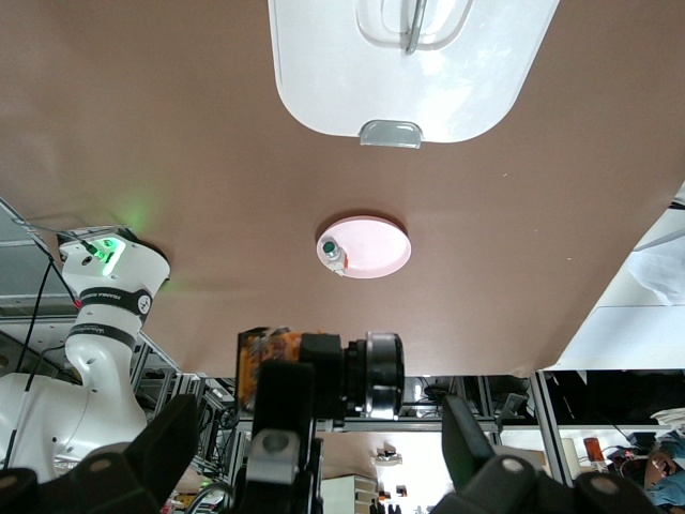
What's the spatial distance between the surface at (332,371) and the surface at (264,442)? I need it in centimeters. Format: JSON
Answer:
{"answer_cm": 4.9}
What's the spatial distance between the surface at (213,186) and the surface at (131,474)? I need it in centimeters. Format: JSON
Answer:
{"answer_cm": 66.8}
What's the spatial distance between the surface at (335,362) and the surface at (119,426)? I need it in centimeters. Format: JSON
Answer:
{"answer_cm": 68.7}
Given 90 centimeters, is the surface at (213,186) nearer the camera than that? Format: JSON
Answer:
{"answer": true}
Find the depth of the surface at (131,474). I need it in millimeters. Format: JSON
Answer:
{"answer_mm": 101}
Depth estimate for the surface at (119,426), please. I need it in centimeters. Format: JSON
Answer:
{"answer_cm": 72.4}
